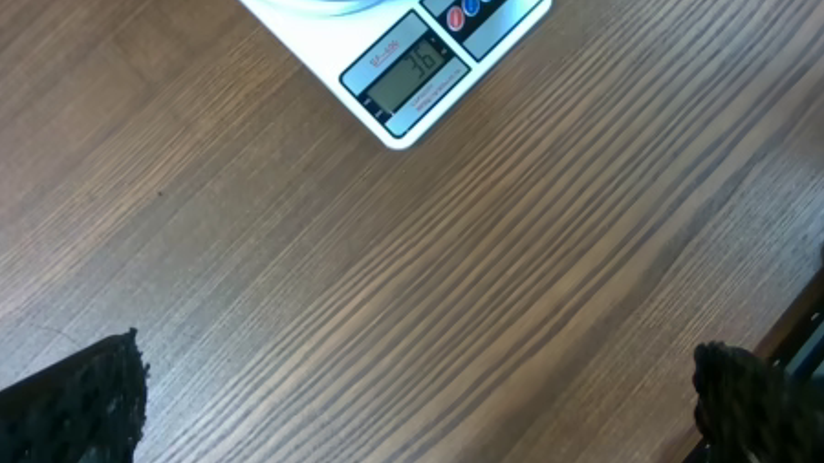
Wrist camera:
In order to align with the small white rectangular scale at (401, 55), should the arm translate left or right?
left
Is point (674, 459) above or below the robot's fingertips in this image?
below
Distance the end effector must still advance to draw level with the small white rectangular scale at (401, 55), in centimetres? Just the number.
29.7
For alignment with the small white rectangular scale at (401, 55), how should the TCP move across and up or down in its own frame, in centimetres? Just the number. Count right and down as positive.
[-2.1, 3.4]
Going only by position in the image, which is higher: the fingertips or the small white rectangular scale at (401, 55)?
the small white rectangular scale at (401, 55)
